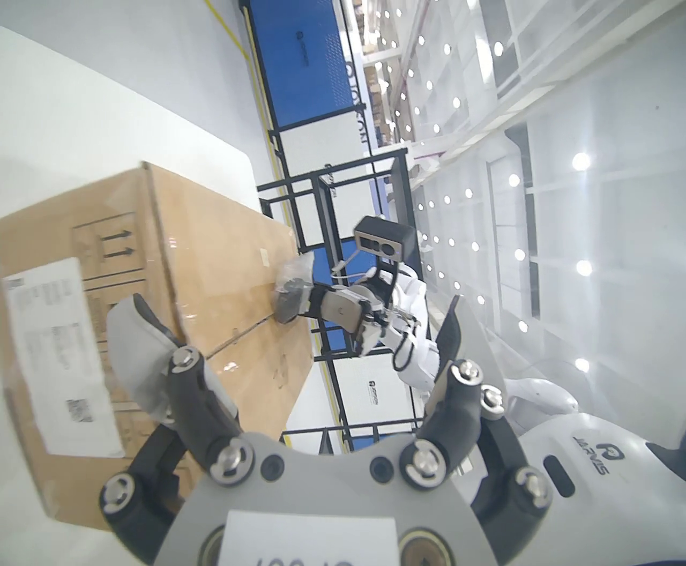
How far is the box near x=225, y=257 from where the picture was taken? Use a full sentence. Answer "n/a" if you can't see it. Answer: The camera depth at the box near x=225, y=257 is 0.216 metres.
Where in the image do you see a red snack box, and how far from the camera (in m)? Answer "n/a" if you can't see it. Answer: n/a
